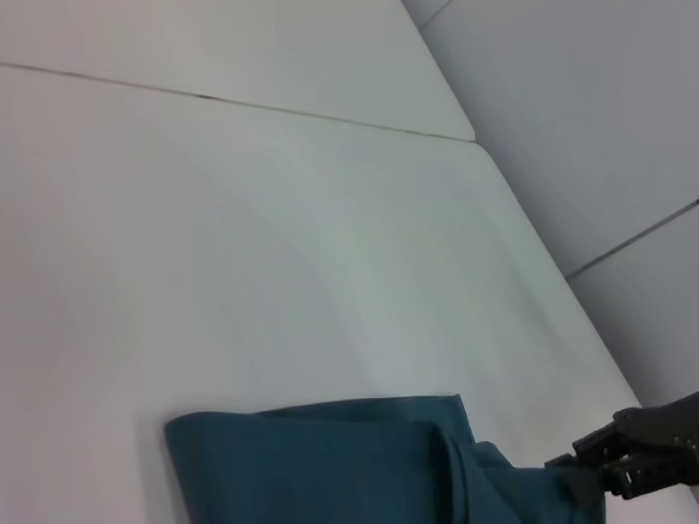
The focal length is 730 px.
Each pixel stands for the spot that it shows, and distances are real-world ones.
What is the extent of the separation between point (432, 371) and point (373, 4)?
516 millimetres

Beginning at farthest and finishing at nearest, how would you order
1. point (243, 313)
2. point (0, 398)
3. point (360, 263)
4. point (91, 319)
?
point (360, 263) > point (243, 313) > point (91, 319) > point (0, 398)

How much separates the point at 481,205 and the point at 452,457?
1.269ft

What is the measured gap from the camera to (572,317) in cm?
82.2

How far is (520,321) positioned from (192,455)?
1.446 ft

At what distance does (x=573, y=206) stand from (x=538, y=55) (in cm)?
18.5

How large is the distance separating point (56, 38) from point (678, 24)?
2.090 ft

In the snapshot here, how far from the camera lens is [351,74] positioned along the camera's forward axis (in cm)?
74.5

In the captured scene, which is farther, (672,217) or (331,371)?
(672,217)

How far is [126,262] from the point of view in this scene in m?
0.403

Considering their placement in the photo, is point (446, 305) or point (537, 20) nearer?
point (446, 305)

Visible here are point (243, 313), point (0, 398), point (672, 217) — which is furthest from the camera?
point (672, 217)

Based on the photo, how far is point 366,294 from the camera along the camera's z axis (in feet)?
1.816

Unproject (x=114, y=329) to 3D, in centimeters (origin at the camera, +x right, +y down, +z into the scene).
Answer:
(-12.0, 3.4, 37.4)

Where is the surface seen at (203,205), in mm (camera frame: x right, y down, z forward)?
(-95, -37, 473)

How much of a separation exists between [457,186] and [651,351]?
29.7 centimetres

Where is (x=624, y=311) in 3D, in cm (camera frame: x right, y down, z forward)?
(31.7, 5.7, 85.2)

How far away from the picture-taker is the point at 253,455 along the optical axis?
1.232ft

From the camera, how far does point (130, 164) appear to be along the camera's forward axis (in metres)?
0.445

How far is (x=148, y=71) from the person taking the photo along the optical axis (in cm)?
50.7

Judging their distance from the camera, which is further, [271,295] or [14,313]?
[271,295]

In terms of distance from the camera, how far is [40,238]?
0.371 meters

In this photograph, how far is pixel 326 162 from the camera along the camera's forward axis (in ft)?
2.020
